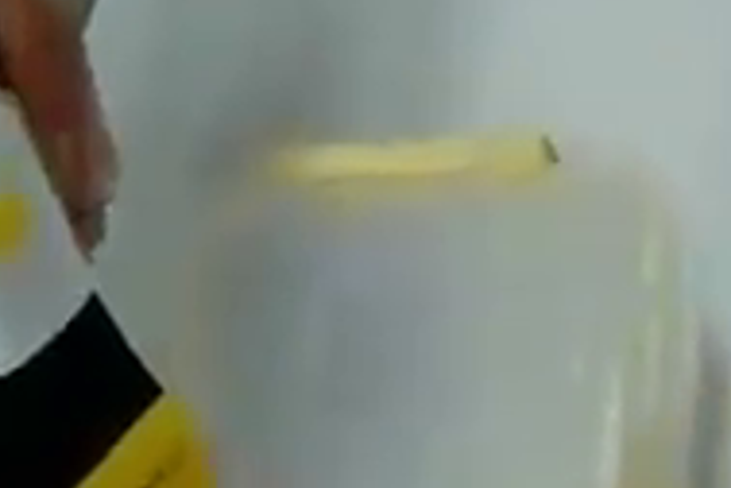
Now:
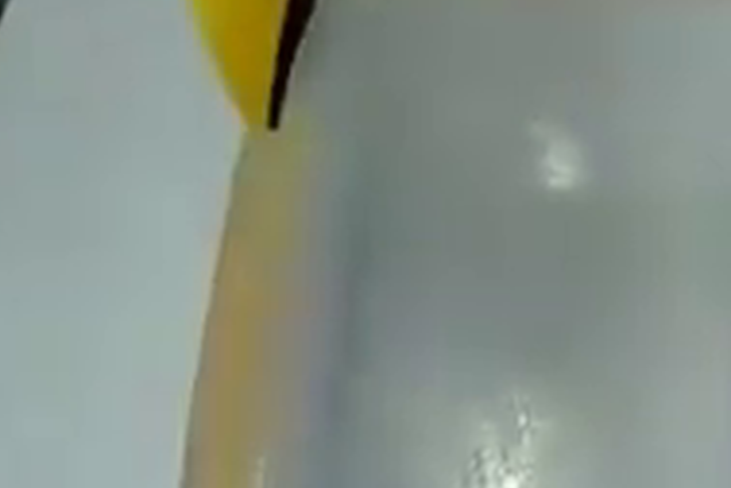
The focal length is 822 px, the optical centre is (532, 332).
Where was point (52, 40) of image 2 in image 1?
hidden
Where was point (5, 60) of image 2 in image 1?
hidden
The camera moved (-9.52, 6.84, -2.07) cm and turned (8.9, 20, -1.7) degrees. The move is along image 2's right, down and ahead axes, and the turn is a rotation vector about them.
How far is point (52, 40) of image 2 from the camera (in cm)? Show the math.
Same point in image 1: hidden, so can't triangulate
Estimated depth ≈ 22.7 cm
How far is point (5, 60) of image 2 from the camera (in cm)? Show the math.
Same point in image 1: hidden, so can't triangulate
Estimated depth ≈ 22.5 cm
